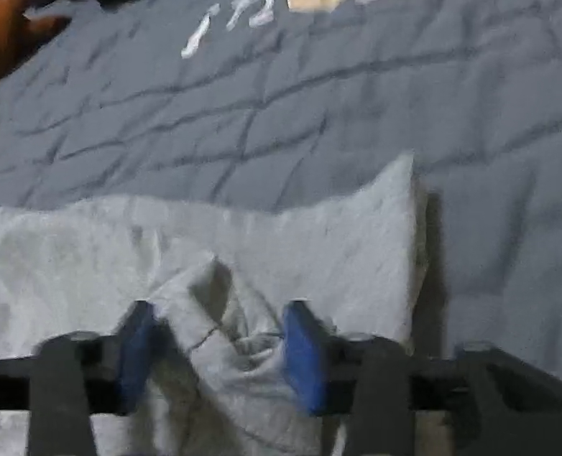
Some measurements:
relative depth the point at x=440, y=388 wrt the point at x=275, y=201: -17.6 centimeters
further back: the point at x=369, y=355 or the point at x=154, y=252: The point at x=154, y=252
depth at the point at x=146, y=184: 30.8 centimeters
